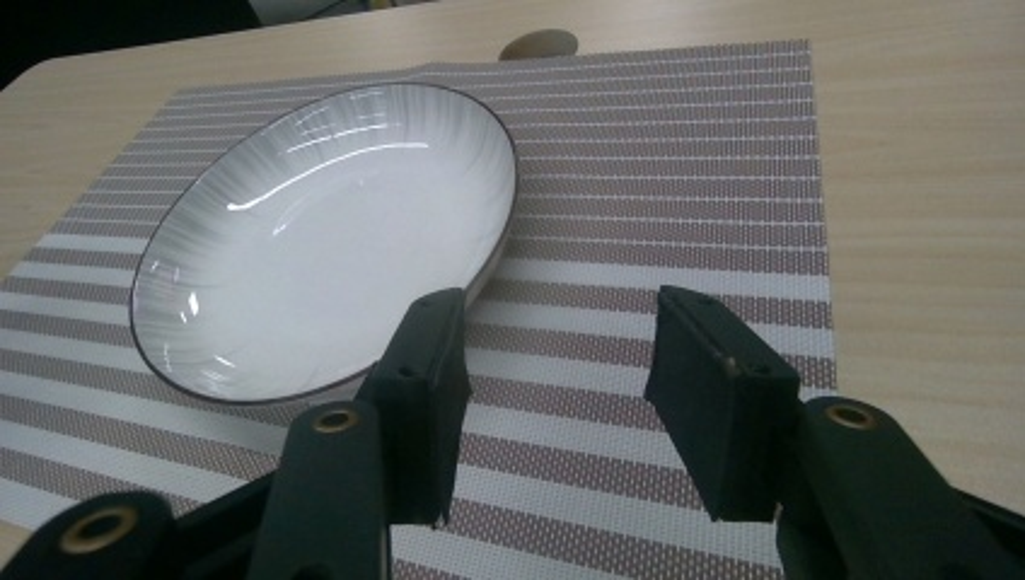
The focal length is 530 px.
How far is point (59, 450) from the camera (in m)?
0.24
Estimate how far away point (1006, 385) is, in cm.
16.0
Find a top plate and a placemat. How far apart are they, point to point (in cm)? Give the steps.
Top plate: at (344, 218), depth ~ 27.0 cm
Placemat: at (668, 146), depth ~ 25.1 cm
Gap across the image ~ 16.4 cm
Depth gap = 27.0 - 25.1 = 1.9 cm
Straight-line distance = sqrt(gap across the image**2 + depth gap**2) = sqrt(16.4**2 + 1.9**2) = 16.5 cm
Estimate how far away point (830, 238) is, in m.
0.20
